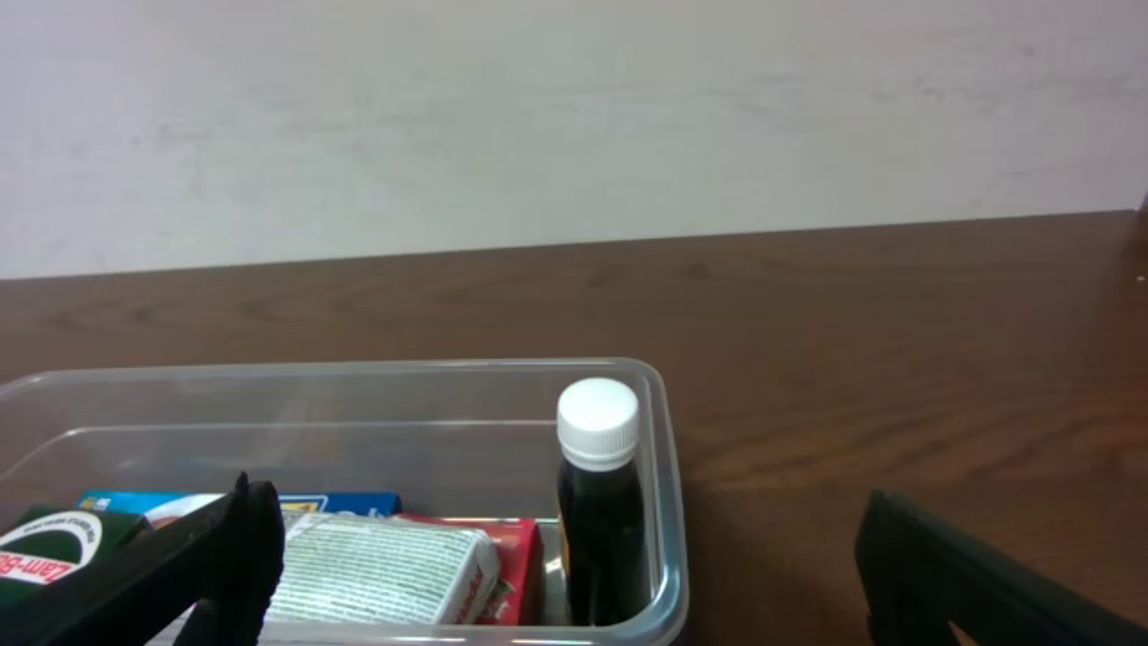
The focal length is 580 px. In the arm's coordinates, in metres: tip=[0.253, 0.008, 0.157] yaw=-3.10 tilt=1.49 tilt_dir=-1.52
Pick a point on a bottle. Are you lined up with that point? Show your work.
Bottle: pixel (600, 487)
Spot straight below the gripper: below the image
Offset right in the image: about 0.001 m
Offset up in the image: about 0.080 m
Image right, in the arm's axes = (cos(yaw), sin(yaw)) = (cos(-3.10), sin(-3.10)) = (-0.999, -0.042)
Image up, in the arm's axes = (-sin(yaw), cos(yaw)) = (0.042, -0.999)
Move = offset right * image right + offset up * image up = 0.001 * (-0.999, -0.042) + 0.080 * (0.042, -0.999) = (0.002, -0.080) m
Target = tip + move = (0.253, 0.008) + (0.002, -0.080) = (0.255, -0.072) m
Length of the move = sqrt(0.002^2 + (-0.080)^2) = 0.080 m
Lined up (within 0.02 m)? 0.080 >= 0.02, so no
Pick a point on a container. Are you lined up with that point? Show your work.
Container: pixel (424, 429)
Spot straight below the gripper: below the image
Offset right in the image: about -0.083 m
Offset up in the image: about 0.153 m
Image right, in the arm's axes = (cos(yaw), sin(yaw)) = (cos(-3.10), sin(-3.10)) = (-0.999, -0.042)
Image up, in the arm's axes = (-sin(yaw), cos(yaw)) = (0.042, -0.999)
Move = offset right * image right + offset up * image up = -0.083 * (-0.999, -0.042) + 0.153 * (0.042, -0.999) = (0.089, -0.149) m
Target = tip + move = (0.253, 0.008) + (0.089, -0.149) = (0.342, -0.141) m
Length of the move = sqrt(0.089^2 + (-0.149)^2) = 0.174 m
Lined up (within 0.02 m)? 0.174 >= 0.02, so no
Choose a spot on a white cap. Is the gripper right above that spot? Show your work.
White cap: pixel (600, 401)
Spot straight below the gripper: below the image
Offset right in the image: about 0.005 m
Offset up in the image: about 0.095 m
Image right, in the arm's axes = (cos(yaw), sin(yaw)) = (cos(-3.10), sin(-3.10)) = (-0.999, -0.042)
Image up, in the arm's axes = (-sin(yaw), cos(yaw)) = (0.042, -0.999)
Move = offset right * image right + offset up * image up = 0.005 * (-0.999, -0.042) + 0.095 * (0.042, -0.999) = (-0.001, -0.095) m
Target = tip + move = (0.253, 0.008) + (-0.001, -0.095) = (0.252, -0.087) m
Length of the move = sqrt((-0.001)^2 + (-0.095)^2) = 0.095 m
Lined up (within 0.02 m)? 0.095 >= 0.02, so no
